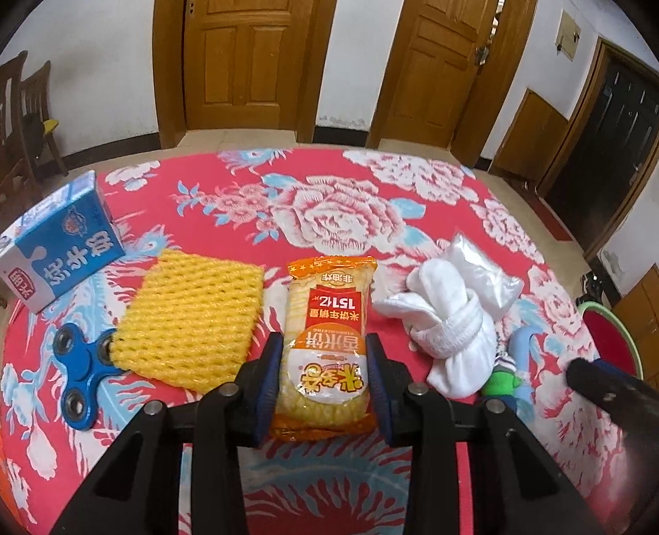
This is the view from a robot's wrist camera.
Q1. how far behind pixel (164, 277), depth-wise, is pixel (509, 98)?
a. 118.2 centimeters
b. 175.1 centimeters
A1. a

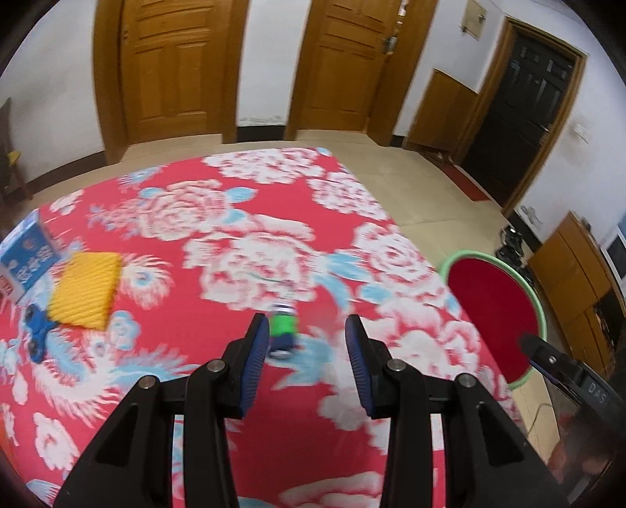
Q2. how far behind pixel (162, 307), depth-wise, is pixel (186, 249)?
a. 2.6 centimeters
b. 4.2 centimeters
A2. b

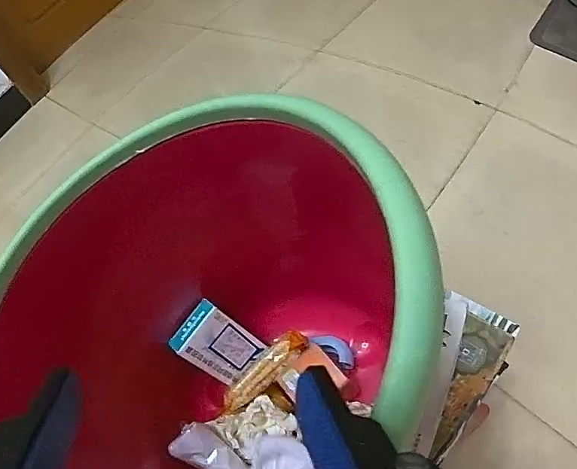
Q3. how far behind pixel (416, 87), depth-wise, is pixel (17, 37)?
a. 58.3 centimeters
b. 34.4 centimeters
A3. a

